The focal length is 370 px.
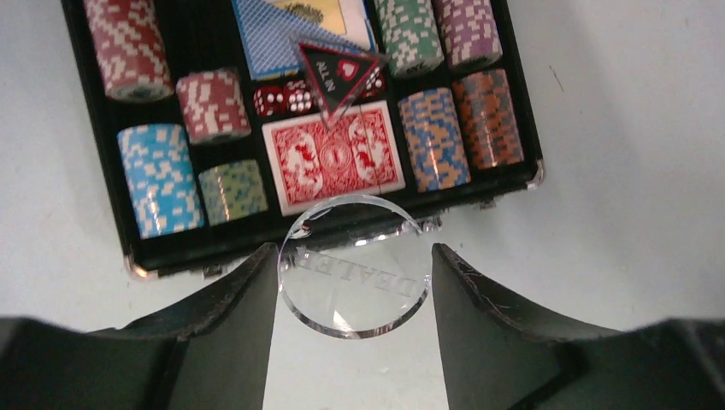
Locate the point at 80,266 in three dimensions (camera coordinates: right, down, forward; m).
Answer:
(-0.208, 0.045, 0.266)

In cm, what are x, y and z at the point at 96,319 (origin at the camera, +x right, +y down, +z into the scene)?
(-19.8, 8.4, 26.8)

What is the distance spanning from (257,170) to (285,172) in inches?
0.76

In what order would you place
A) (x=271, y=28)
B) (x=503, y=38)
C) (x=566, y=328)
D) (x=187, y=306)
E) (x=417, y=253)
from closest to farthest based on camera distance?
1. (x=566, y=328)
2. (x=187, y=306)
3. (x=417, y=253)
4. (x=271, y=28)
5. (x=503, y=38)

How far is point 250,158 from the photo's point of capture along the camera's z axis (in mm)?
258

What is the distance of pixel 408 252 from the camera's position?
0.15 m

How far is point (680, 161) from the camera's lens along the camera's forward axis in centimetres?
33.3

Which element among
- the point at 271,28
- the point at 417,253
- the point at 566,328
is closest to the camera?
the point at 566,328

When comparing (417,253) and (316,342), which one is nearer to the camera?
(417,253)

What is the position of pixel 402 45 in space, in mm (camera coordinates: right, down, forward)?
(25, -109, 250)

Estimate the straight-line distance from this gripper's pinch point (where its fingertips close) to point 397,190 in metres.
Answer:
0.12

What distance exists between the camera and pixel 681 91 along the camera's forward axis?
1.090 feet

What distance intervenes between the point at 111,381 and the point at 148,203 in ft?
0.68

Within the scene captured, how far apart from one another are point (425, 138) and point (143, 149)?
0.18m

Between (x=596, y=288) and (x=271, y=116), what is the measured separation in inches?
12.21

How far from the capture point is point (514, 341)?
0.204 ft

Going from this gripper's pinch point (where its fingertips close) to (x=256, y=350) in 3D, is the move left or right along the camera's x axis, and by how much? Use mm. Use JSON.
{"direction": "left", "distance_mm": 26}

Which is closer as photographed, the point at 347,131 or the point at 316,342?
the point at 347,131

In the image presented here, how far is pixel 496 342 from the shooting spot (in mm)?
71

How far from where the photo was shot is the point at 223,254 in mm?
238

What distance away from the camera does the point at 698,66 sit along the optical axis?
33.4cm

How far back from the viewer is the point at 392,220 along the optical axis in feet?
0.47

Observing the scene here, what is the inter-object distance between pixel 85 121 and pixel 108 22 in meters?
0.08

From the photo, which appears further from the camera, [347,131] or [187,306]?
[347,131]

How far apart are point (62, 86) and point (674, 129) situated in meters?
0.51

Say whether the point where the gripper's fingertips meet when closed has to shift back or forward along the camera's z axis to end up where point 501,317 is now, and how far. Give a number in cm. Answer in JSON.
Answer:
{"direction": "back", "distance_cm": 7.6}

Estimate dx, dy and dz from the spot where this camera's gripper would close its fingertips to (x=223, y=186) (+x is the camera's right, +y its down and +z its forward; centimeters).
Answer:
(-8.7, -3.0, 8.1)
